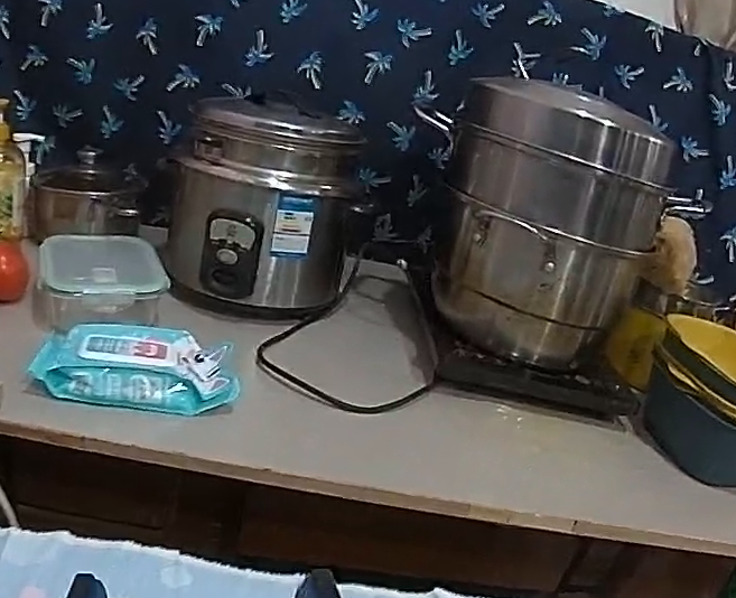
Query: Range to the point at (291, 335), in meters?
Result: ~0.862 m
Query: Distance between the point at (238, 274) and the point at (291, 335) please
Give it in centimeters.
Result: ~10.2 cm
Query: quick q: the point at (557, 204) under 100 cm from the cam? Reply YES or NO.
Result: YES
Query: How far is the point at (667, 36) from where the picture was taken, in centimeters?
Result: ~105.3 cm
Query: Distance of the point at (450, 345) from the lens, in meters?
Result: ~0.850 m
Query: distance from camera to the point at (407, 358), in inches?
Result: ~34.9 in
